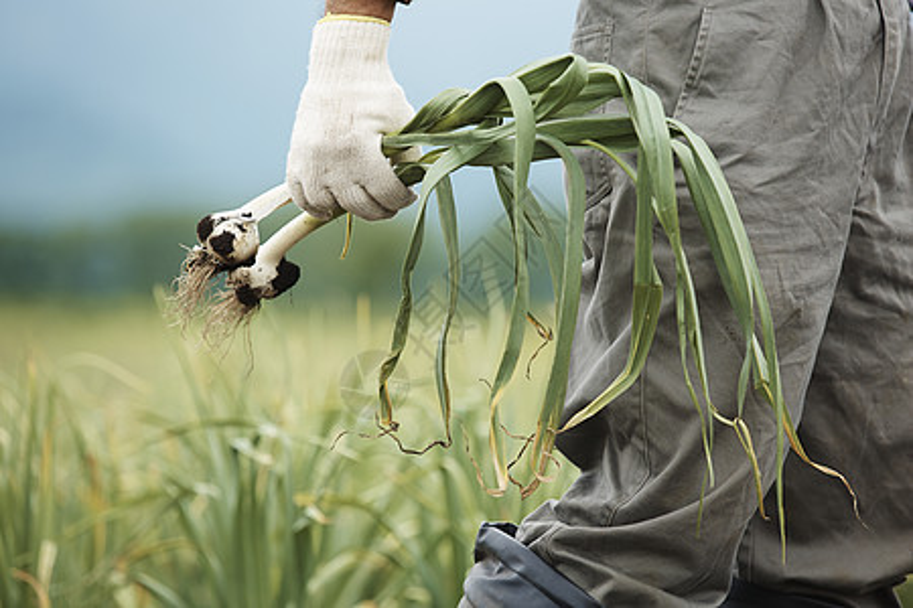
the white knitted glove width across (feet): 0.4
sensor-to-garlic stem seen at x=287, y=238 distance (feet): 5.8
